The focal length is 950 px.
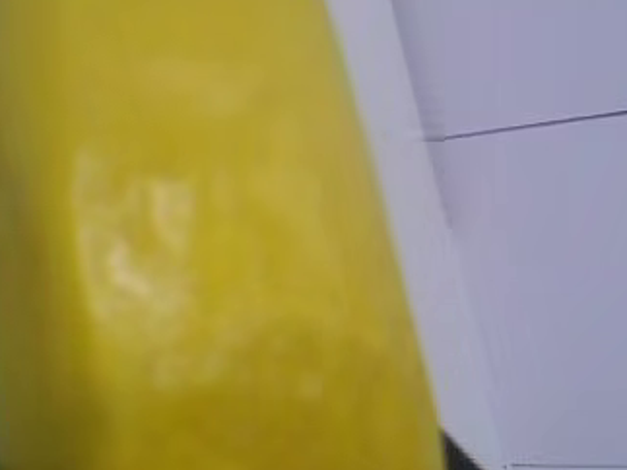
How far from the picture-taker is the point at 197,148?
0.230 ft

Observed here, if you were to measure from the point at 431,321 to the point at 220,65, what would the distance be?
0.713 m

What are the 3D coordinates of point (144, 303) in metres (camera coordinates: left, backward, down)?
(0.012, -0.066, 0.005)

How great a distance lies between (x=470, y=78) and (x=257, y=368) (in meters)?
0.764

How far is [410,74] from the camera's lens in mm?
817

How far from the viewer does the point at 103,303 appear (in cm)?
6.5

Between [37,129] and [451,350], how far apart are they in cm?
78.2

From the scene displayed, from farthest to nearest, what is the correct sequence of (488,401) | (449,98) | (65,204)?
(488,401), (449,98), (65,204)

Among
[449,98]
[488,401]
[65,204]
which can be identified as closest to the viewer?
[65,204]

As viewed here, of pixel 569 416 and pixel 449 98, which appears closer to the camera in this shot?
pixel 449 98

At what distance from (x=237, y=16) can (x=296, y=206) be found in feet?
0.052

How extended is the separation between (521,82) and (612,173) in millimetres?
107

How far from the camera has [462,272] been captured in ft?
2.996

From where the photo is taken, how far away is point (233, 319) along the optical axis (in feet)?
0.226

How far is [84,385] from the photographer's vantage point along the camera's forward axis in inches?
2.57

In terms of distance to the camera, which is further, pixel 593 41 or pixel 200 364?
pixel 593 41

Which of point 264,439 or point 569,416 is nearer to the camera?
point 264,439

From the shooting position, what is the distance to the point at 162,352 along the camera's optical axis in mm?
66

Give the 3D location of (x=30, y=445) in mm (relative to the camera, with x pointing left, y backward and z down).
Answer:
(21, -71, 16)

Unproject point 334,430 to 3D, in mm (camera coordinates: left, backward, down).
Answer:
(-2, -73, 15)

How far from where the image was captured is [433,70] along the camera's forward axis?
0.814 m

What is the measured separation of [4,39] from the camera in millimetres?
69
